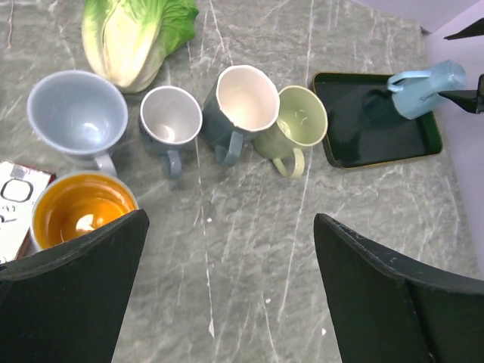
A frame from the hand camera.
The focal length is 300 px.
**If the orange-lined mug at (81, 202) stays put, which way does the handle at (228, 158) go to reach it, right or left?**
left

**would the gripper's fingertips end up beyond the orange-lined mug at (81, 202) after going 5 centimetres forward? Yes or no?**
no

